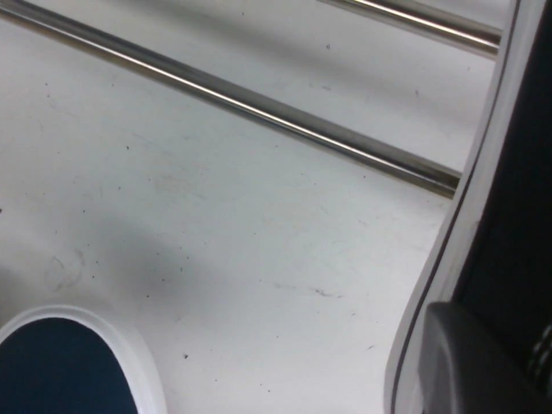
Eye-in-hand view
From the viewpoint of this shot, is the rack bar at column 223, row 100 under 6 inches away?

No.

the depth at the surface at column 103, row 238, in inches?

10.9 inches.

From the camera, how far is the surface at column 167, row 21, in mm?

302 millimeters.

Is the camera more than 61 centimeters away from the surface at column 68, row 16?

No.

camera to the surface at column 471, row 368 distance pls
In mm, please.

88 millimeters.

